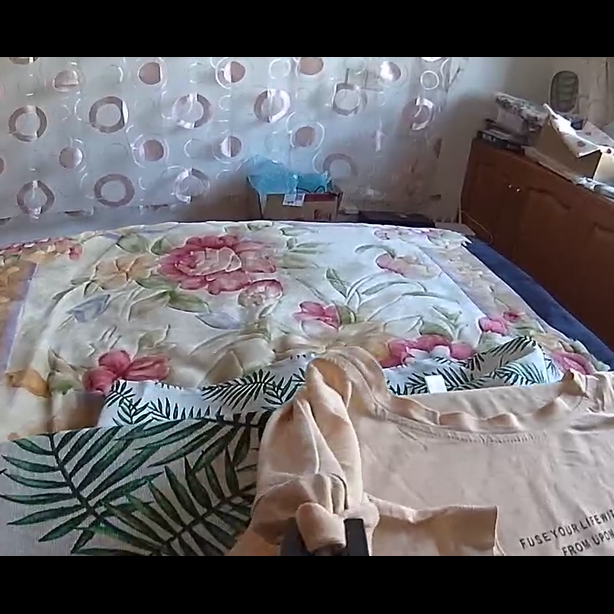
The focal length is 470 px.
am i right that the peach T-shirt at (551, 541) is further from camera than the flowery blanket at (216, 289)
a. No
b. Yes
a.

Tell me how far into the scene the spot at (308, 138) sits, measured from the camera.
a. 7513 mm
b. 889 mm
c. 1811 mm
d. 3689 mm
c.

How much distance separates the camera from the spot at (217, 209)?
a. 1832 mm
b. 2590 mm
a.

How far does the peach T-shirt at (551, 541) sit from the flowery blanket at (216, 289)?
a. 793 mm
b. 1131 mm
a.

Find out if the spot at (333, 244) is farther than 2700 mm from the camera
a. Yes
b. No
b.

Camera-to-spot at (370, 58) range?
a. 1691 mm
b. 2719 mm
a.

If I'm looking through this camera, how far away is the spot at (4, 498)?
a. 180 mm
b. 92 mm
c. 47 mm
a.

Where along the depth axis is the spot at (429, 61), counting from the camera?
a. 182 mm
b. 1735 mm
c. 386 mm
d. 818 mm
b.

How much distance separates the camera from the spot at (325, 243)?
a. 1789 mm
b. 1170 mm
b.

